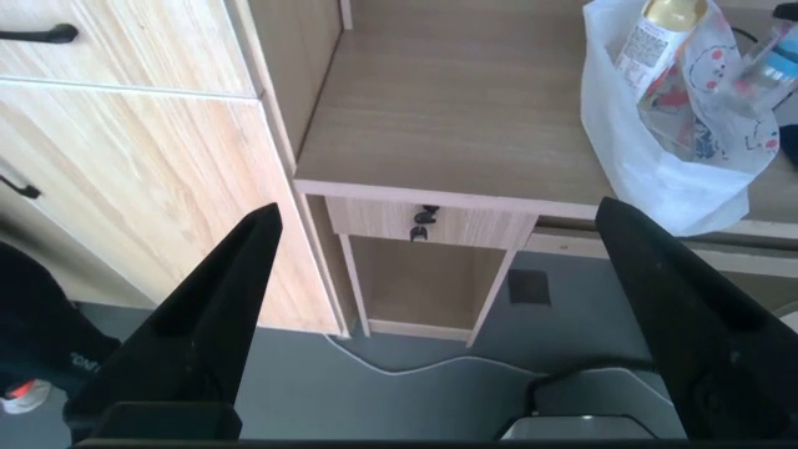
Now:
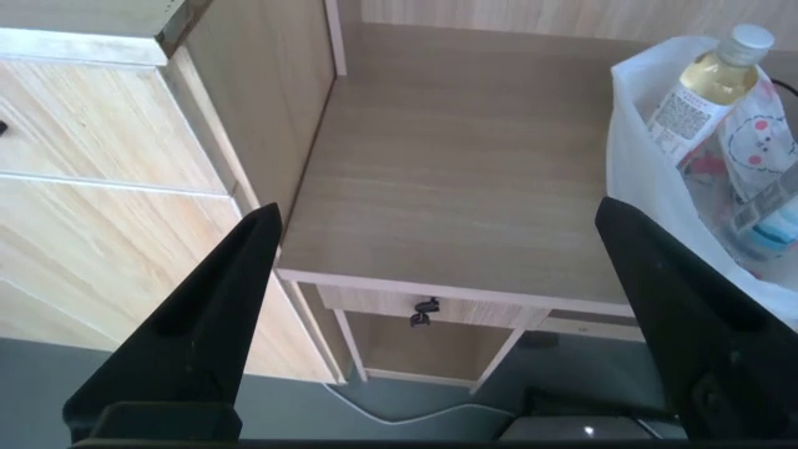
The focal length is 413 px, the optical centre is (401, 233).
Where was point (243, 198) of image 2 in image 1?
[269, 106]
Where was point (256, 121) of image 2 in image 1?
[279, 39]
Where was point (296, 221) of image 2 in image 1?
[310, 142]
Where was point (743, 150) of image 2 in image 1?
[702, 77]
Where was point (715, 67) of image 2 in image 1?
[668, 1]
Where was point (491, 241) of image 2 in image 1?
[481, 157]
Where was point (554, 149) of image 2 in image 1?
[537, 87]
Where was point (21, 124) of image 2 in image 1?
[90, 28]
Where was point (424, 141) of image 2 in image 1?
[422, 81]
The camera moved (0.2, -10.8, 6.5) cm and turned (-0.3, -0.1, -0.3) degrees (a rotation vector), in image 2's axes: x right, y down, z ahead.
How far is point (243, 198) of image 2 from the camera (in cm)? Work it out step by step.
In image 1: (269, 106)
Lens distortion: small
With the camera's turn undone = (269, 106) rotated by (0.3, 0.1, 0.3) degrees = (270, 103)
Disparity in y = 103 − 198 = -95 px
Pixels from centre = 103 − 233 = -130 px
Depth = (focal length × move down − pixels from centre × move ahead) / disparity = (413 × (-10.8) − (-130) × 6.5) / (-95) = (-4460.4 − (-845)) / (-95) = -3615.4 / (-95) = 38.1 cm
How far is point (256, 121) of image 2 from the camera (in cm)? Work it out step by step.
In image 1: (279, 39)
Lens distortion: small
With the camera's turn undone = (279, 39) rotated by (0.3, 0.1, 0.3) degrees = (281, 36)
Disparity in y = 36 − 121 = -85 px
Pixels from centre = 36 − 233 = -197 px
Depth = (focal length × move down − pixels from centre × move ahead) / disparity = (413 × (-10.8) − (-197) × 6.5) / (-85) = (-4460.4 − (-1280.5)) / (-85) = -3179.9 / (-85) = 37.4 cm
